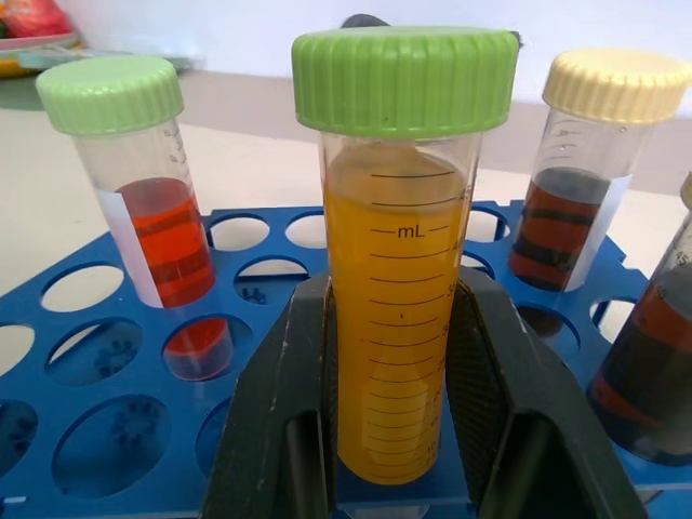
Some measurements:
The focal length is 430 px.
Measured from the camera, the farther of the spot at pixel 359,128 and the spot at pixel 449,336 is the spot at pixel 449,336.
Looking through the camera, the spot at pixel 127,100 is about 10.9 cm away.
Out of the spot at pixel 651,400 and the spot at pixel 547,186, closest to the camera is the spot at pixel 651,400.
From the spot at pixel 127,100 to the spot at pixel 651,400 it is 14.8 cm.
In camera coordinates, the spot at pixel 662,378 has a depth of 9.8 cm.
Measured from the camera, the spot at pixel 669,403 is 9.8 cm away.
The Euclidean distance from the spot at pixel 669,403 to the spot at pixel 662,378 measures 0.6 cm.
